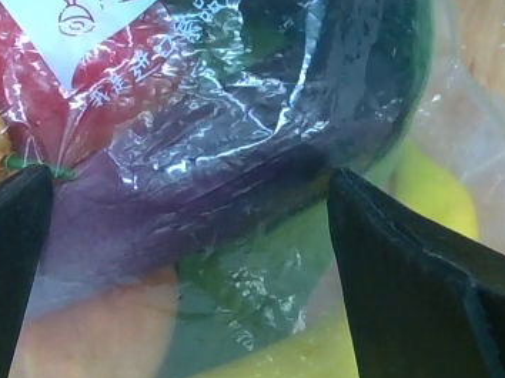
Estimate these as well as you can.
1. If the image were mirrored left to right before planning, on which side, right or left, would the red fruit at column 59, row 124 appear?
right
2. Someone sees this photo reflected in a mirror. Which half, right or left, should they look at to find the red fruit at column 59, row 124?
right
